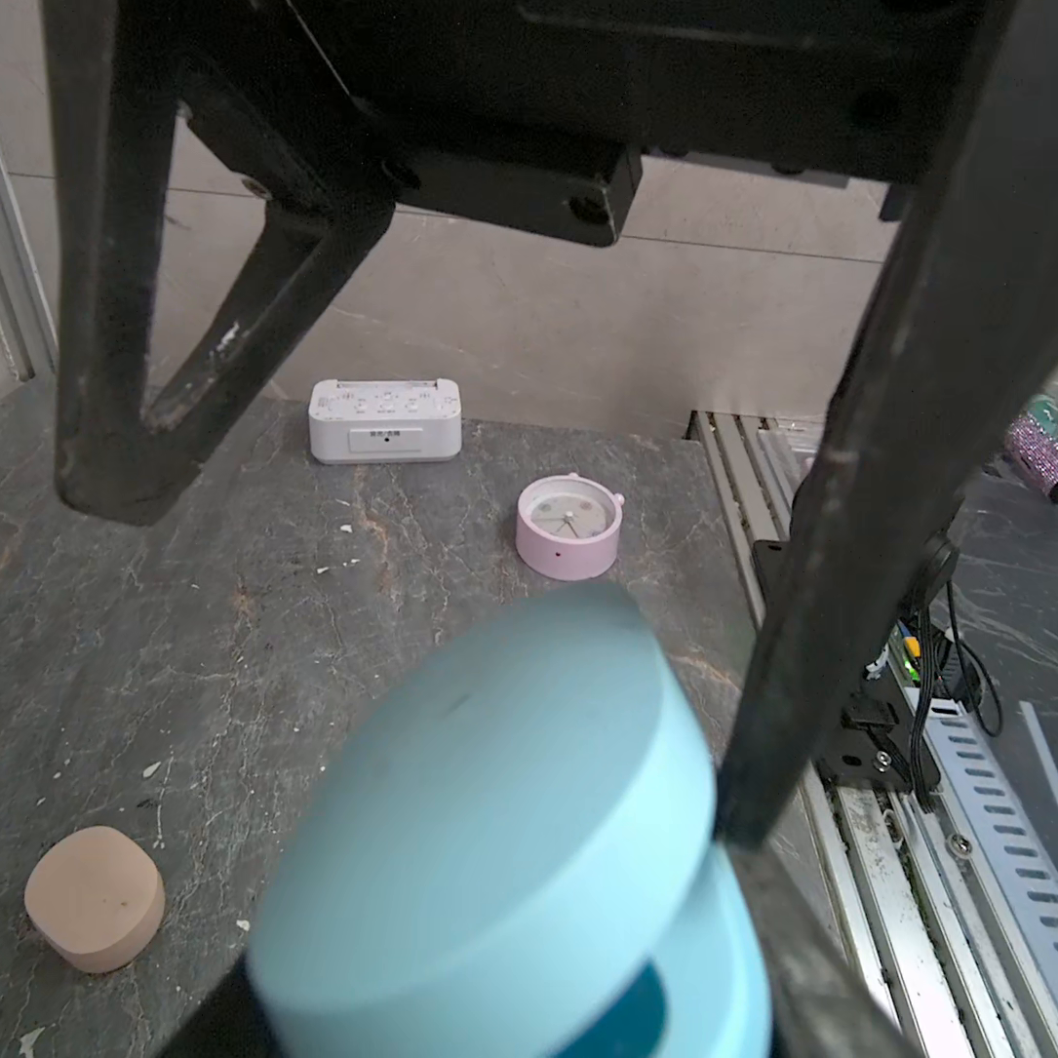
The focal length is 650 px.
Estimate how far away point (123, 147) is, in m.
0.083
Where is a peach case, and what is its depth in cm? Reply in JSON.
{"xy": [93, 896], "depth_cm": 28.7}
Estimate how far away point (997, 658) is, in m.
0.479
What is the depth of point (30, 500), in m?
0.531
